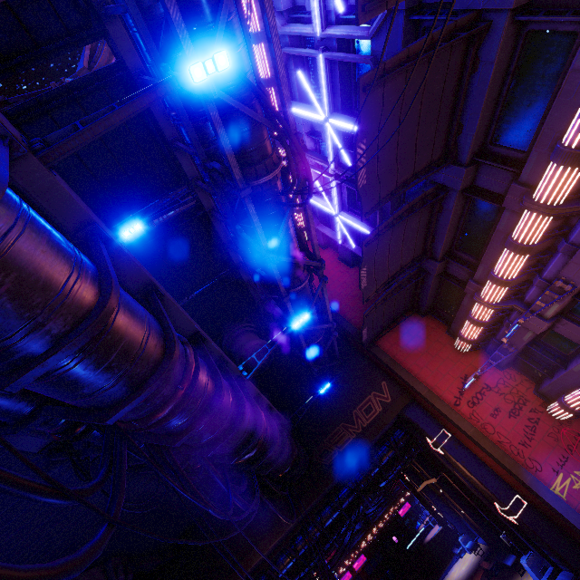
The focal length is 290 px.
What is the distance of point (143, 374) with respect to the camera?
446cm

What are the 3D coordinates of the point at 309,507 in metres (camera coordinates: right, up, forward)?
(1.02, -11.38, 15.21)

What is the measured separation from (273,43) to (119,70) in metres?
5.39

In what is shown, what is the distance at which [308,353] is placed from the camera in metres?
16.0

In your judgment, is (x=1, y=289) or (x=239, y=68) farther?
(x=239, y=68)

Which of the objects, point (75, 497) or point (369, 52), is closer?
point (75, 497)

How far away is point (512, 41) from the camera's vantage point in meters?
7.52

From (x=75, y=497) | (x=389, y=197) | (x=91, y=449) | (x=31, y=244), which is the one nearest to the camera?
(x=31, y=244)

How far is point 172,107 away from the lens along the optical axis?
856 cm

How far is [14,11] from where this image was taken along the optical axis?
6969 millimetres

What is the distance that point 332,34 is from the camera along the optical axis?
10.5 m

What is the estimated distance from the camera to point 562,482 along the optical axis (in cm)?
1223

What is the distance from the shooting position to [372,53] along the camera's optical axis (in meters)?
10.2

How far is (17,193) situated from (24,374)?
2369 mm

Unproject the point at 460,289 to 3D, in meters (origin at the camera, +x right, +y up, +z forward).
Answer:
(8.86, 0.02, 15.05)

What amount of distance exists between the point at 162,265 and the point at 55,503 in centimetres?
1074

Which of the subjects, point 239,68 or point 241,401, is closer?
point 239,68

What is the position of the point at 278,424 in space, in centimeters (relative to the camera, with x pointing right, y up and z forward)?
(-46, -548, 1180)

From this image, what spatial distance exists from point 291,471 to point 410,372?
26.7ft

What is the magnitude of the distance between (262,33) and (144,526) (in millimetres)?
22356

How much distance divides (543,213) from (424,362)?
394 inches

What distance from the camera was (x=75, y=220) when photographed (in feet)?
14.0

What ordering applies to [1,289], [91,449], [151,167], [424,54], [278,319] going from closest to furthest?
[1,289] → [91,449] → [424,54] → [151,167] → [278,319]
